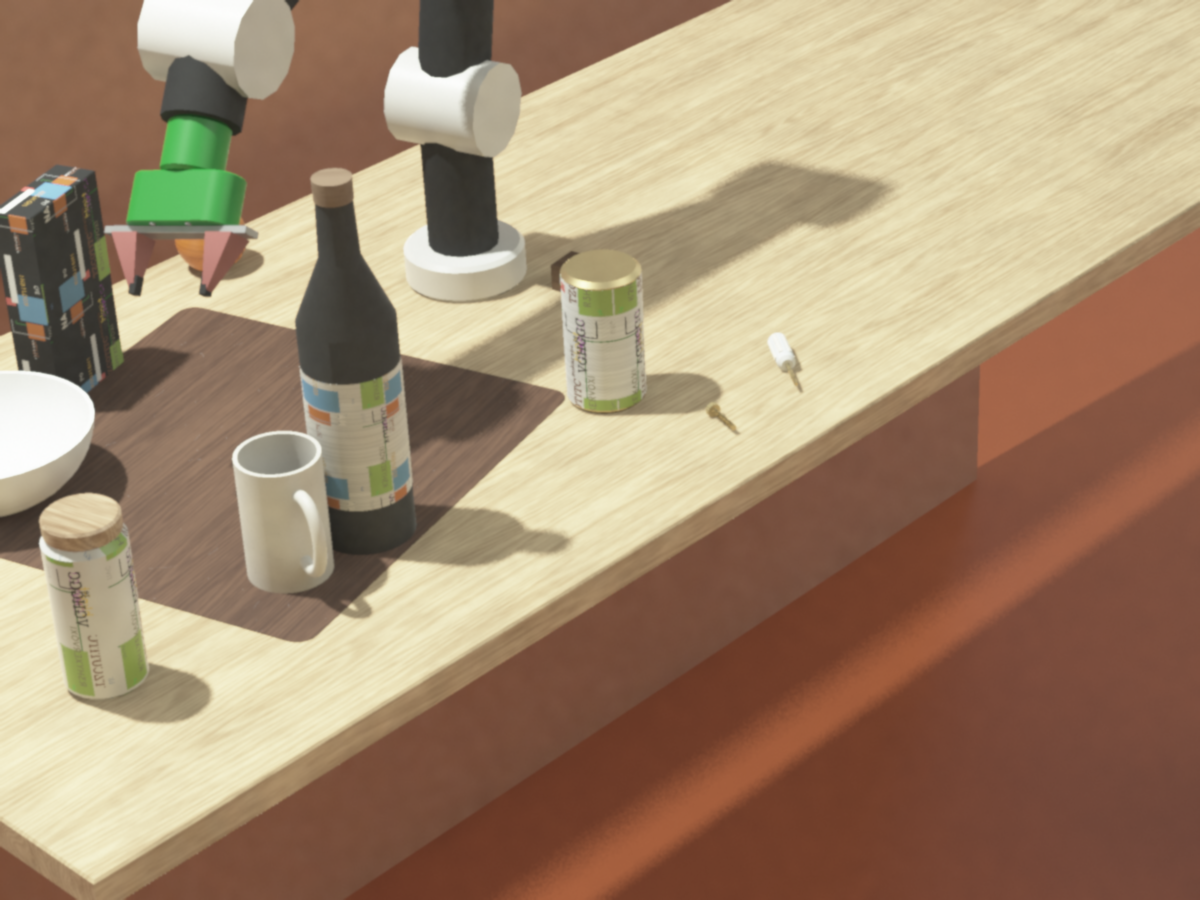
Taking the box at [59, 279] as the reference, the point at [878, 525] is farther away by 1.53 m.
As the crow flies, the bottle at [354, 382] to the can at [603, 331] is 0.28 m.
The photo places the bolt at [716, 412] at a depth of 2.33 m.
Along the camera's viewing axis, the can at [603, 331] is 2.30 m out.
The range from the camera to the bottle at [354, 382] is 2.10 m.
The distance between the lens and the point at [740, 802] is 3.42 m.
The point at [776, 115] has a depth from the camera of 2.84 m.
